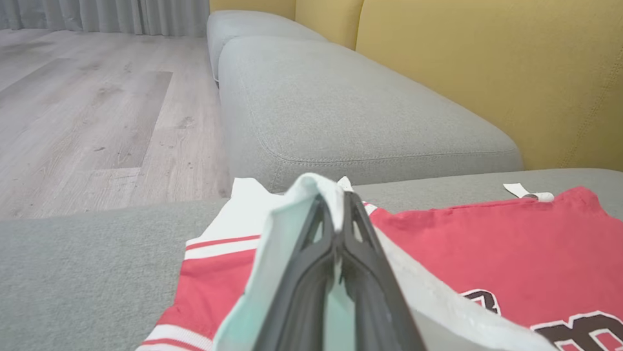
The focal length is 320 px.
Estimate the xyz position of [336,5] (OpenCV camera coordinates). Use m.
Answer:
(0.133, -0.882, 1.625)

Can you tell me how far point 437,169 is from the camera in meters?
0.542

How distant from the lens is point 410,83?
876mm

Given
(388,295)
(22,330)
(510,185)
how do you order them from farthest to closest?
(510,185), (22,330), (388,295)

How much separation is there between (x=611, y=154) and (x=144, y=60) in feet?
8.263

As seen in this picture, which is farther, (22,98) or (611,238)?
(22,98)

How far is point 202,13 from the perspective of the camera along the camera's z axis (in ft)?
10.189

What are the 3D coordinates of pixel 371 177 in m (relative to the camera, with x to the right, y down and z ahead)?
(0.098, 0.003, 0.505)

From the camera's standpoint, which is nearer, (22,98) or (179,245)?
(179,245)

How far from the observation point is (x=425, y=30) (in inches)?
38.56

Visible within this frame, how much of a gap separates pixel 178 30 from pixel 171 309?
350.4cm

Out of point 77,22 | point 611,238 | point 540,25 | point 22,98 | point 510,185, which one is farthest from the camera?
point 77,22

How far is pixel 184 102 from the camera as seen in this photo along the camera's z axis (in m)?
1.580

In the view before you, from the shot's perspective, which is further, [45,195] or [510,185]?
[45,195]

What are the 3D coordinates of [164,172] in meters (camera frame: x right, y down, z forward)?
(-0.457, -0.008, 1.023)

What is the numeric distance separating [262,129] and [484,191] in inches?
14.38

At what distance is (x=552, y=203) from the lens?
32.7 centimetres

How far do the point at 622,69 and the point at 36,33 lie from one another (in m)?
3.699

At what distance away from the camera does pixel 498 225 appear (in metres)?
0.283

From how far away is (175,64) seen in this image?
2198 mm

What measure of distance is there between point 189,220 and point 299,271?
23.4 centimetres

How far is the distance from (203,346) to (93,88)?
1.872m

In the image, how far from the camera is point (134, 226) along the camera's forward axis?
0.887 feet
